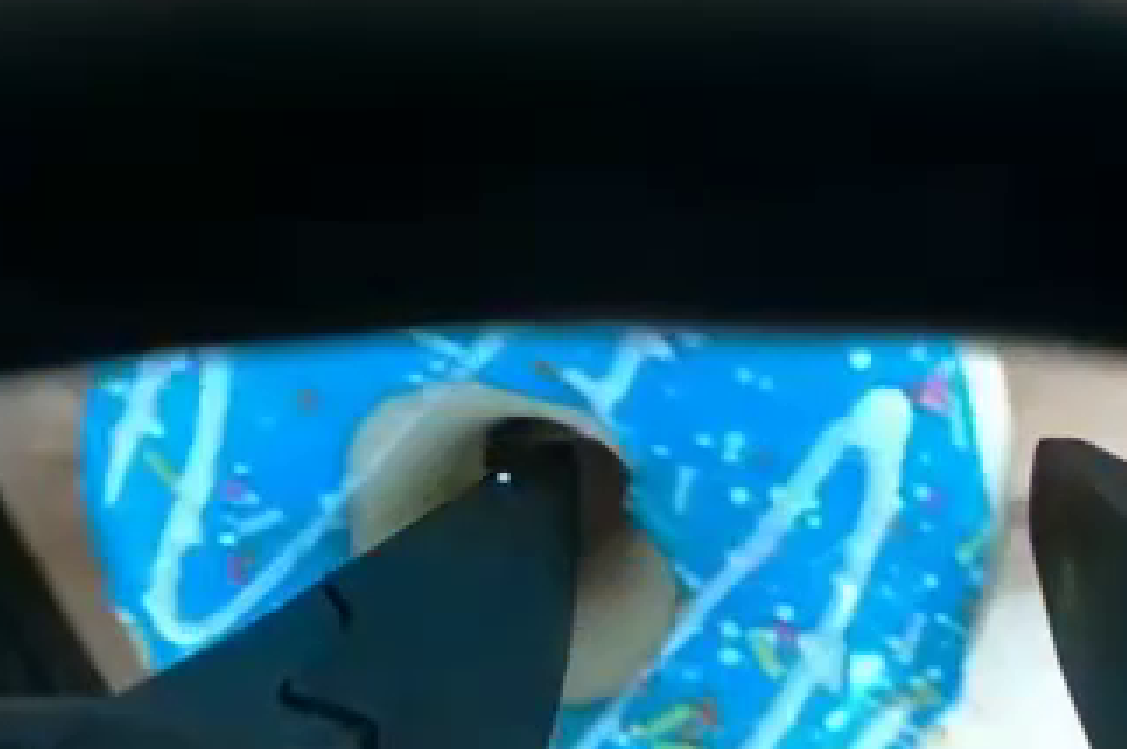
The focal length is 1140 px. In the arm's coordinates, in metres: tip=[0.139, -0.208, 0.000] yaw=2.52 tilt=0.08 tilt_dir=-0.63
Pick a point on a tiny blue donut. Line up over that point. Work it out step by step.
Tiny blue donut: pixel (810, 442)
Going straight down, the gripper lands at: (816, 499)
Offset right in the picture ≈ -0.002 m
Offset up in the picture ≈ 0.012 m
Picture right, in the arm's axes = (cos(yaw), sin(yaw)) = (cos(2.52), sin(2.52)) = (-0.813, 0.582)
Picture up, in the arm's axes = (-sin(yaw), cos(yaw)) = (-0.582, -0.813)
Move = offset right × picture right + offset up × picture up = -0.002 × (-0.813, 0.582) + 0.012 × (-0.582, -0.813) = (-0.005, -0.011) m
New position = tip + move = (0.139, -0.208) + (-0.005, -0.011) = (0.134, -0.219) m
Length of the move = √((-0.005)² + (-0.011)²) = 0.012 m
Lined up before moving (within 0.02 m)? 0.012 < 0.02, so yes
